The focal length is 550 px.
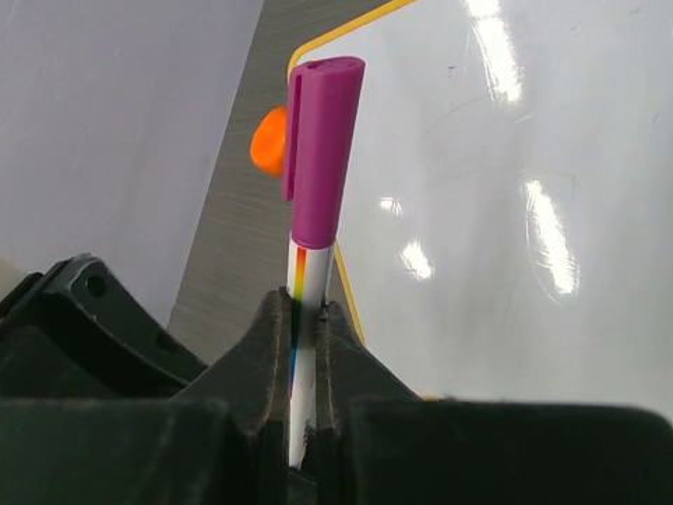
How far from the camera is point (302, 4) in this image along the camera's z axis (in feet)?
2.38

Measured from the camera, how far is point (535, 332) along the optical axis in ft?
1.07

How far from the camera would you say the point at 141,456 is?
0.03 meters

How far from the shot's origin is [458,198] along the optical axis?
1.071 feet

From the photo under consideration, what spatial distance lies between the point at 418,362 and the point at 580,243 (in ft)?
0.52

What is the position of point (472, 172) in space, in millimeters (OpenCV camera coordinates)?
(78, -46, 315)

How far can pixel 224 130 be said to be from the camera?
2.837 feet

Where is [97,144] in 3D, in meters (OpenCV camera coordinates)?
(-0.335, -0.151, 0.748)

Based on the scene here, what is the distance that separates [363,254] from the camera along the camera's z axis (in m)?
0.40

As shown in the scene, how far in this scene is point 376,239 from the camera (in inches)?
15.00

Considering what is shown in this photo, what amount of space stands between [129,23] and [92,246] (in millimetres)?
318

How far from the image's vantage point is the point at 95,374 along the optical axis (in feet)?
0.59

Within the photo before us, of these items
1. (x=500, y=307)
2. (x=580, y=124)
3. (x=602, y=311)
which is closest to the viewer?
(x=580, y=124)

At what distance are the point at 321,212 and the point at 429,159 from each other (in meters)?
0.22

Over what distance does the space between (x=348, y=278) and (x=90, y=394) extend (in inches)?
10.38

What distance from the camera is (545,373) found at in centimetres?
33.4

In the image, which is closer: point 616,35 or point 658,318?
point 616,35

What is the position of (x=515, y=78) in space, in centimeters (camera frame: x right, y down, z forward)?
(9.2, -8.9, 28.1)

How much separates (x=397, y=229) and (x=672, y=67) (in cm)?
17.7

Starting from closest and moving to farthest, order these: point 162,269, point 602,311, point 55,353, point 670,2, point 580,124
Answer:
point 55,353 < point 670,2 < point 580,124 < point 602,311 < point 162,269

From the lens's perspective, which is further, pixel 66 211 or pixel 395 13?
pixel 66 211

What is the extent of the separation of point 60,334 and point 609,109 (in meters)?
0.25

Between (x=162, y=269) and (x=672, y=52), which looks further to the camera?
(x=162, y=269)
